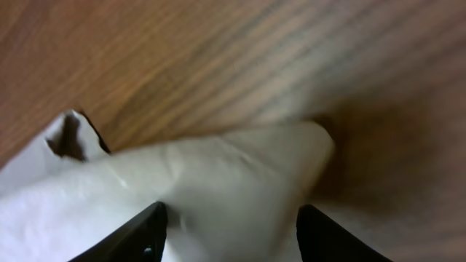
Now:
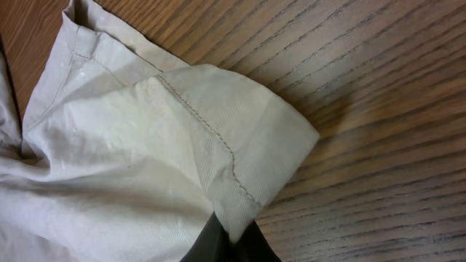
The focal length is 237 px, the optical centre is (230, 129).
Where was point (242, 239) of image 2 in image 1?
on the gripper
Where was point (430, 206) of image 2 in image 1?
out of view
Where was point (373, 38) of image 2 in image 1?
out of view
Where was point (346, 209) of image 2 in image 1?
out of view
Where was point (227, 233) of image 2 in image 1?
on the gripper
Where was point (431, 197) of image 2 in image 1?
out of view
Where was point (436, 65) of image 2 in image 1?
out of view
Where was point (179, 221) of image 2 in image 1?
out of view
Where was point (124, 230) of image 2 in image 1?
out of view
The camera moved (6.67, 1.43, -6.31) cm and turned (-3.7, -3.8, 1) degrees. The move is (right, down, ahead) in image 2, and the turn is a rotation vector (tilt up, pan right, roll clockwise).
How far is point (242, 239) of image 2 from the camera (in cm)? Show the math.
Match in image 1: it moves with the camera, so can't triangulate
Depth by eye ≈ 6.4 cm
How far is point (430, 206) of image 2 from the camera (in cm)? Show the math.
Match in image 1: out of view, so can't triangulate
Depth by eye ≈ 12.1 cm
